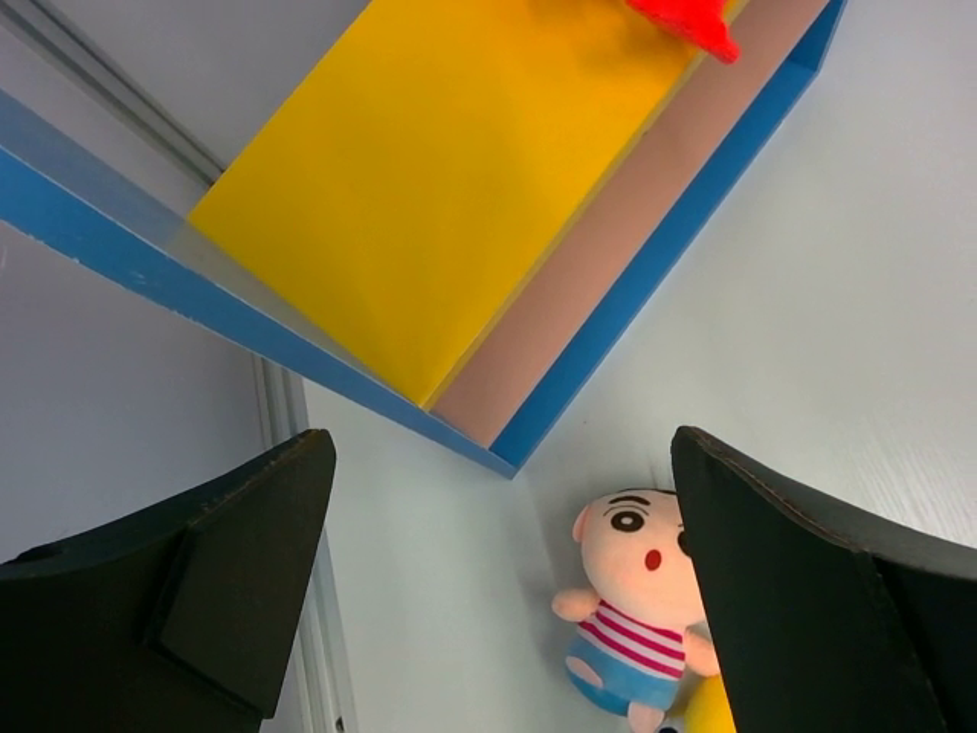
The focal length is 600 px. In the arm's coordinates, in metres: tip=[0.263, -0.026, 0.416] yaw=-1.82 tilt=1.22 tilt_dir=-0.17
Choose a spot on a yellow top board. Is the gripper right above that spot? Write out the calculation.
Yellow top board: at (415, 179)
Spot straight below the gripper: (598, 533)
Gap right in the picture ~ -0.075 m
Gap up in the picture ~ 0.178 m
Picture right, in the arm's axes = (cos(yaw), sin(yaw)) = (cos(-1.82), sin(-1.82)) = (-0.247, -0.969)
Picture up, in the arm's axes = (-sin(yaw), cos(yaw)) = (0.969, -0.247)
Move = gap right * picture right + gap up * picture up = -0.075 * (-0.247, -0.969) + 0.178 * (0.969, -0.247) = (0.191, 0.029) m
Goal = tip + move = (0.263, -0.026) + (0.191, 0.029) = (0.454, 0.003) m
Length of the move = sqrt(0.191**2 + 0.029**2) = 0.193 m
Lined up (within 0.02 m)? 0.193 >= 0.02, so no
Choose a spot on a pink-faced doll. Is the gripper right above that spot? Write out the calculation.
Pink-faced doll: at (635, 642)
Spot straight below the gripper: (598, 533)
Gap right in the picture ~ 0.022 m
Gap up in the picture ~ -0.076 m
Picture right, in the arm's axes = (cos(yaw), sin(yaw)) = (cos(-1.82), sin(-1.82)) = (-0.247, -0.969)
Picture up, in the arm's axes = (-sin(yaw), cos(yaw)) = (0.969, -0.247)
Move = gap right * picture right + gap up * picture up = 0.022 * (-0.247, -0.969) + (-0.076) * (0.969, -0.247) = (-0.079, -0.003) m
Goal = tip + move = (0.263, -0.026) + (-0.079, -0.003) = (0.184, -0.029) m
Length of the move = sqrt((-0.079)**2 + (-0.003)**2) = 0.079 m
Lined up (within 0.02 m)? 0.079 >= 0.02, so no
